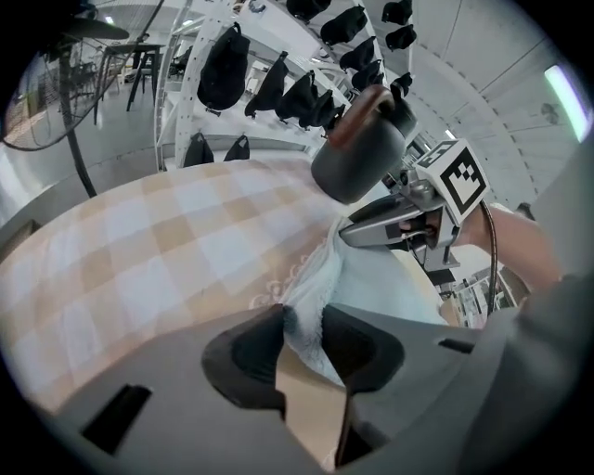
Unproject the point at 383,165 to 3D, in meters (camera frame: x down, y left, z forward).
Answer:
(-0.122, -0.149, 0.208)

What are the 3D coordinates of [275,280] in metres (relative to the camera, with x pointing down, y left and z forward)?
(0.041, 0.021, 0.123)

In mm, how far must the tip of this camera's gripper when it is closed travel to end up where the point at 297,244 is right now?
66

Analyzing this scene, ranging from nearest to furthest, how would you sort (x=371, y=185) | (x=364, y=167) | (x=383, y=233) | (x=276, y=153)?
(x=383, y=233), (x=364, y=167), (x=371, y=185), (x=276, y=153)

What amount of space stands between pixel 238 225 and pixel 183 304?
85mm

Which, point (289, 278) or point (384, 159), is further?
point (384, 159)

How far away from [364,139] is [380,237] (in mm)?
155

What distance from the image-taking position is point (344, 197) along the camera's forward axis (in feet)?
0.869

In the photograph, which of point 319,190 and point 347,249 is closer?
point 347,249

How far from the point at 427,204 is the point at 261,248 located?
0.600ft

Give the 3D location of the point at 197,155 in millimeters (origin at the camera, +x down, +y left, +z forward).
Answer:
(-290, 366, 400)

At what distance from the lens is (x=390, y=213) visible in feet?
0.497

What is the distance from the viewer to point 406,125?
6.22 inches

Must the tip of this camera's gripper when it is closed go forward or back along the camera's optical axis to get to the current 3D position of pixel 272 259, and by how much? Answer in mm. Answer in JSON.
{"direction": "forward", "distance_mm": 23}

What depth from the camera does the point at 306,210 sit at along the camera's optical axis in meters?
0.204

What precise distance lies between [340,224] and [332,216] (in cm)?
4.0

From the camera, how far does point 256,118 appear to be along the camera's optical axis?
496 mm

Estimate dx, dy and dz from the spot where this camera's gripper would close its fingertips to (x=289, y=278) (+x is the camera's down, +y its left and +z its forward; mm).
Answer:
(-12, 17, 20)

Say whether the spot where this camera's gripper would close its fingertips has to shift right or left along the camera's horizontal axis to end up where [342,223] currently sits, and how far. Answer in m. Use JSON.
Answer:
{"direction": "right", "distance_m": 0.056}

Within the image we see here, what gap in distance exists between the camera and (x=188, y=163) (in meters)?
0.407

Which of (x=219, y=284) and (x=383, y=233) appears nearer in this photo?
(x=219, y=284)

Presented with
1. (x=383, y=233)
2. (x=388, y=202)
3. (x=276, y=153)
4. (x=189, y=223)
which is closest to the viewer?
(x=189, y=223)

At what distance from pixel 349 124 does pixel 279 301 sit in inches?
8.58

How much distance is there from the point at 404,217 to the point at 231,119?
0.639m

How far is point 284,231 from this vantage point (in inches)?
6.32

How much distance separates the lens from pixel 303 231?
176 millimetres

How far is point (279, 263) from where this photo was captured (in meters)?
0.135
